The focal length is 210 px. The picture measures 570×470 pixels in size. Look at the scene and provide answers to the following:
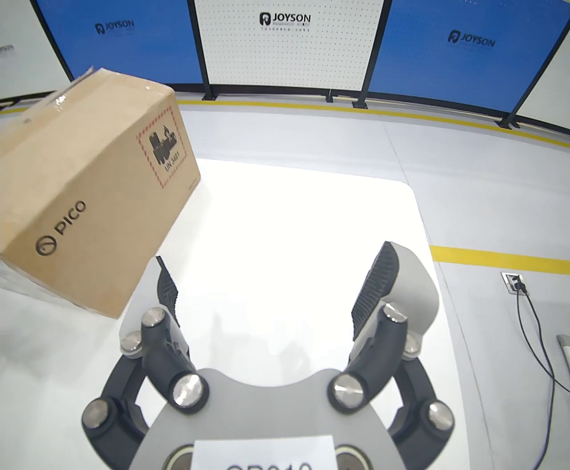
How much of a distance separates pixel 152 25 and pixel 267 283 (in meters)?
2.59

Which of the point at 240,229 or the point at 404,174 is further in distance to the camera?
the point at 404,174

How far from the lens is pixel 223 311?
29.0 cm

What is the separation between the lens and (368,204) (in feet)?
1.30

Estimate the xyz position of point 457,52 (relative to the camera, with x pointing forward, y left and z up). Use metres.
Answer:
(1.587, -1.559, 1.567)

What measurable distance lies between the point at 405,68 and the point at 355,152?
106.2cm

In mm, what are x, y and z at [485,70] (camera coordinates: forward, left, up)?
(1633, -1867, 1477)

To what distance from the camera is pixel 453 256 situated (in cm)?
100.4

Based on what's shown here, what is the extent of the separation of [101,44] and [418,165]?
2996 millimetres

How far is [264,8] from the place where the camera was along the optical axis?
157.0 centimetres

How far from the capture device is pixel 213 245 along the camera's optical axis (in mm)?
346

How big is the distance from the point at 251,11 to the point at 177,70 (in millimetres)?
890

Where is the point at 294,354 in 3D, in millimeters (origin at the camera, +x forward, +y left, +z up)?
(261, -24, -140)

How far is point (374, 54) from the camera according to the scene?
1.72m

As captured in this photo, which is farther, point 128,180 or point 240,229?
point 240,229

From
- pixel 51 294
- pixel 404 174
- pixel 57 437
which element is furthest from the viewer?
pixel 404 174

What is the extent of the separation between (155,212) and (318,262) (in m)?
0.26

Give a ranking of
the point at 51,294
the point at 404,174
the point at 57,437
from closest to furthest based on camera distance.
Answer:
1. the point at 57,437
2. the point at 51,294
3. the point at 404,174

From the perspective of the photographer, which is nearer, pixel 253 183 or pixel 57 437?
pixel 57 437

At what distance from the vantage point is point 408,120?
1.89 metres

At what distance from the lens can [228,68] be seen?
1.97 metres

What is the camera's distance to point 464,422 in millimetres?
214

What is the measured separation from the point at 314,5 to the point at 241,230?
217.7 centimetres
